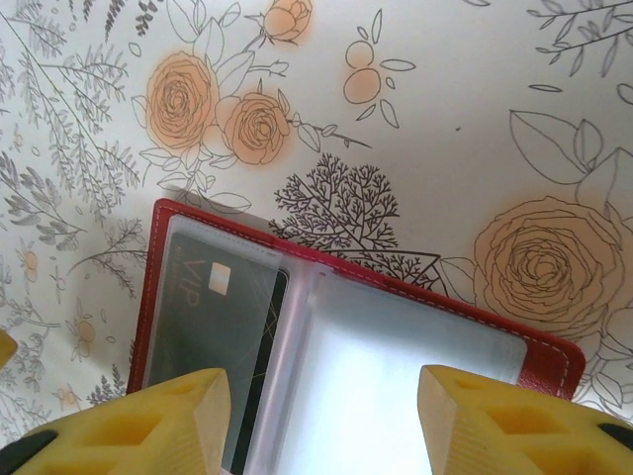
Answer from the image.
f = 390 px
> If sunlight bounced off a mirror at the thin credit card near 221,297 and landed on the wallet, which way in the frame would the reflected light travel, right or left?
Right.
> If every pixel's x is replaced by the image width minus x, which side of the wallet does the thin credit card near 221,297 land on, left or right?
Right.
